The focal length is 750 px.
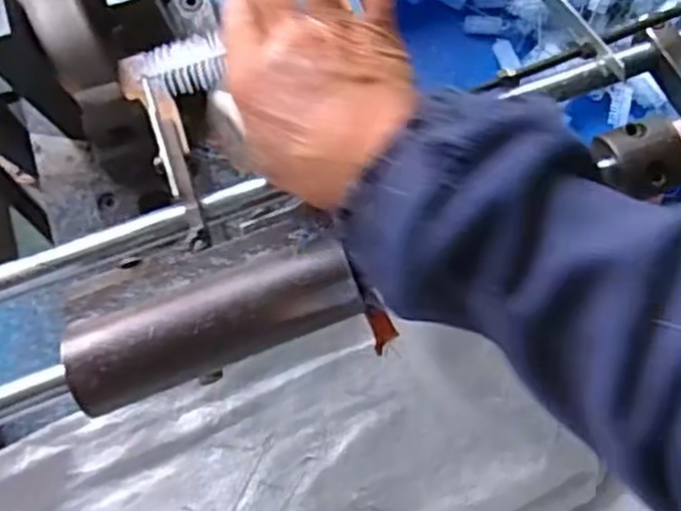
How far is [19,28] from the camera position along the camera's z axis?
36.4 centimetres

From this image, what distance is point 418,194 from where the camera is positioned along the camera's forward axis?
270 mm

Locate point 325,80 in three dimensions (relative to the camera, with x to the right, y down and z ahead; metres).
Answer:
(-0.005, -0.073, 0.306)

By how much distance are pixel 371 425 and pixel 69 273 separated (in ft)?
0.574

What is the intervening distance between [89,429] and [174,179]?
15.9 cm

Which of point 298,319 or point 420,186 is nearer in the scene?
point 420,186

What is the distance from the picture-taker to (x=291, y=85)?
30.6 centimetres

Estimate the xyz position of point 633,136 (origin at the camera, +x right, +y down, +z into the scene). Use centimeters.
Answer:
(14.1, -5.6, 33.9)

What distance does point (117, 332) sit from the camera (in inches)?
13.20

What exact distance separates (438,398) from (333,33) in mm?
213

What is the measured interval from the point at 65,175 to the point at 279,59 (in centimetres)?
20.6

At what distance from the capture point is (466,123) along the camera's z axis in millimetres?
274

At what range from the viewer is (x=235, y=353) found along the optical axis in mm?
346

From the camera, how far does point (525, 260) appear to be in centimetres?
26.2

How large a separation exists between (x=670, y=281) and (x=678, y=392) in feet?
0.122

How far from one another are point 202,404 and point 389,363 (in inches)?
4.05

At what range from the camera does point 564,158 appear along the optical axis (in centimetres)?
27.2

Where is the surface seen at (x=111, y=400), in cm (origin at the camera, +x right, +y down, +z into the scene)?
(-9.1, 5.7, 33.9)

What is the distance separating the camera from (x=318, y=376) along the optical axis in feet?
1.446
